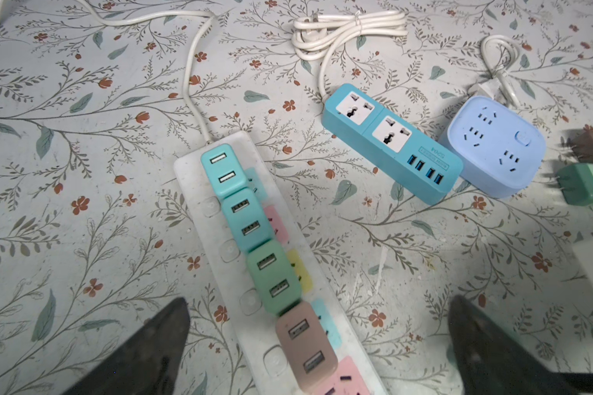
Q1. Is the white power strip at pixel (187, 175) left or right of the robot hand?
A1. Left, as far as I can tell.

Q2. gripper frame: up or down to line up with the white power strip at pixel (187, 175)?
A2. Move down.

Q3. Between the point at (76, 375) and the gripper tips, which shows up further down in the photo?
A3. In the photo, the point at (76, 375) appears further down.

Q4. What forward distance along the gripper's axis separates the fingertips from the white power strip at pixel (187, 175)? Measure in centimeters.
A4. About 15.5 centimetres, forward only.

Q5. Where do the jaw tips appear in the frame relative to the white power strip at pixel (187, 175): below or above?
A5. In the frame, the jaw tips are below the white power strip at pixel (187, 175).

